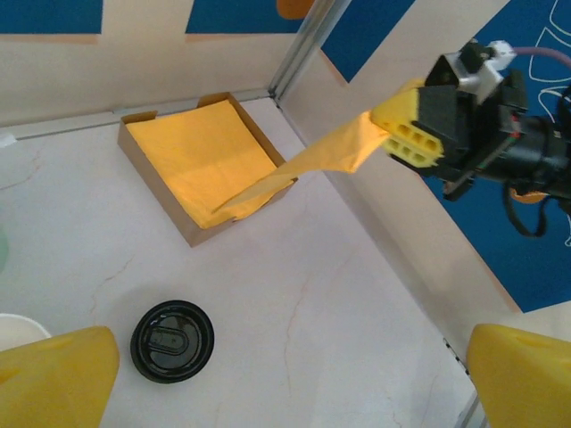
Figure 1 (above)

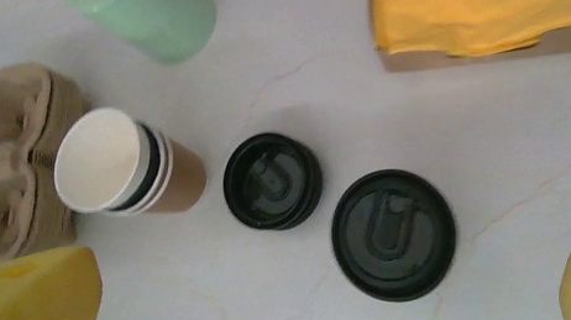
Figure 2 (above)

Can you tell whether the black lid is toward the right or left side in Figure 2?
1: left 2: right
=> 2
